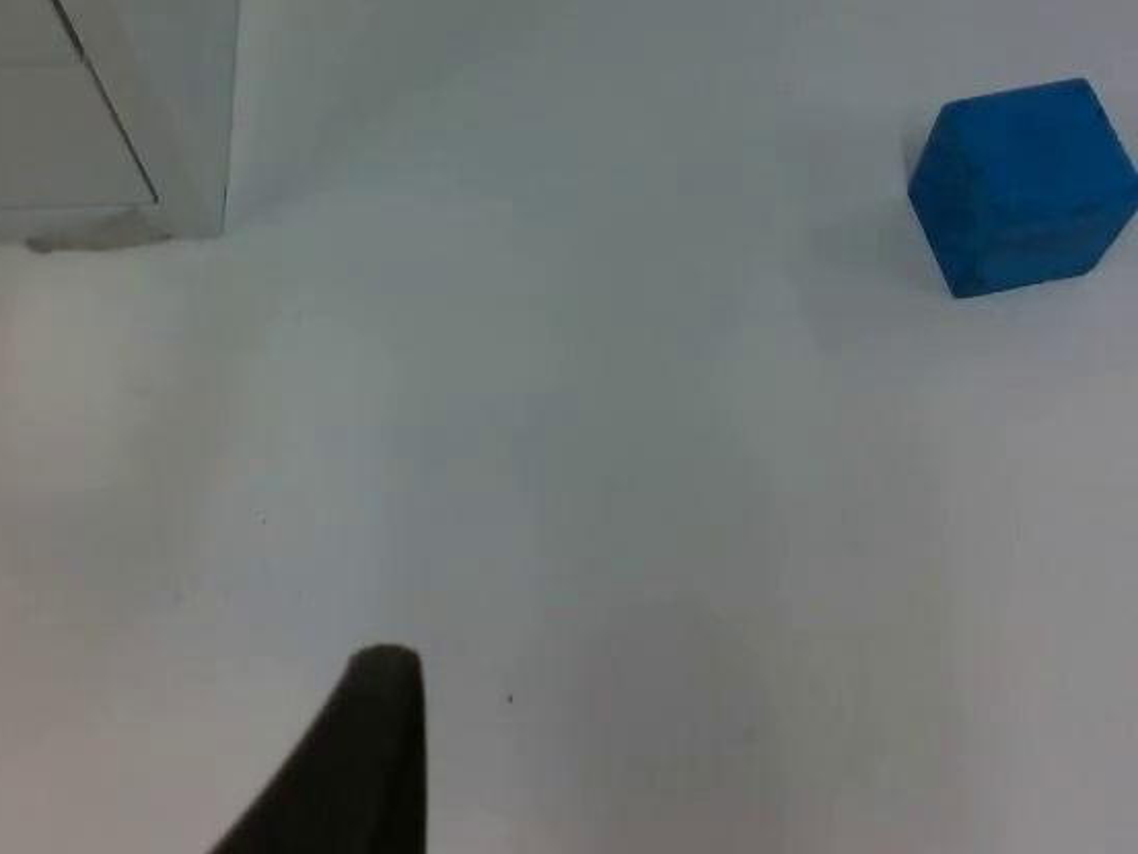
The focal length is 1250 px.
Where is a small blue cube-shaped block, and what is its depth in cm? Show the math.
Location: (1019, 188)
Opposite edges: (1004, 91), (1042, 283)
Size in pixels = √((1042 − 1004)² + (283 − 91)²) = 196 px
True size ≈ 6.8 cm
Depth = focal length × true size / size in pixels = 1250 × 6.8 / 196 = 43.4 cm
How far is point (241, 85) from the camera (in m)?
0.501
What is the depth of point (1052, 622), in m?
0.393
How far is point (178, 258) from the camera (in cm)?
46.8
